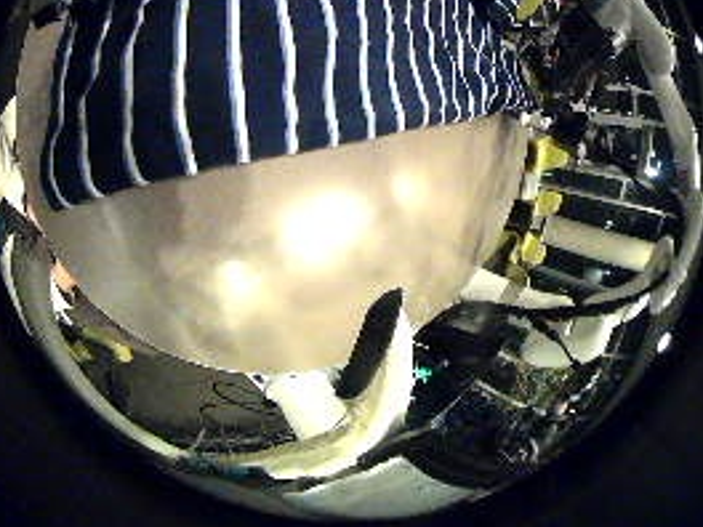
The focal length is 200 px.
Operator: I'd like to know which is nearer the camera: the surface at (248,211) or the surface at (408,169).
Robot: the surface at (248,211)
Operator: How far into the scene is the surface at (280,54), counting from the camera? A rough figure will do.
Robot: 6 centimeters
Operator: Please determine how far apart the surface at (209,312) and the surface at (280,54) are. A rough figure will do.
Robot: 18 centimeters
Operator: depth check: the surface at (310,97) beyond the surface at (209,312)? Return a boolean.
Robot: false
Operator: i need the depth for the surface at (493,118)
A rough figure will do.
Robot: 21 centimeters
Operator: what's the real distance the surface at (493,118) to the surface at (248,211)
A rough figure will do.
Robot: 35 centimeters
